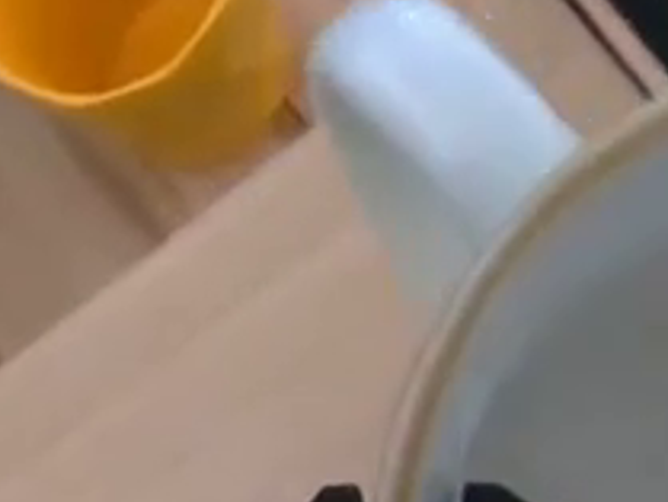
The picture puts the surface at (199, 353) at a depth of 23 centimeters.
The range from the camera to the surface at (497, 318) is 10 centimeters.
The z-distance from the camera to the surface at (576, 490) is 12 centimeters.
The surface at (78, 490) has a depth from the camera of 23 centimeters.
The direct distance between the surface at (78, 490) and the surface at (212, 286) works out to 5 centimeters.
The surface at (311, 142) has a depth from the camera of 23 centimeters.
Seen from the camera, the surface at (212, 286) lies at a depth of 23 centimeters.
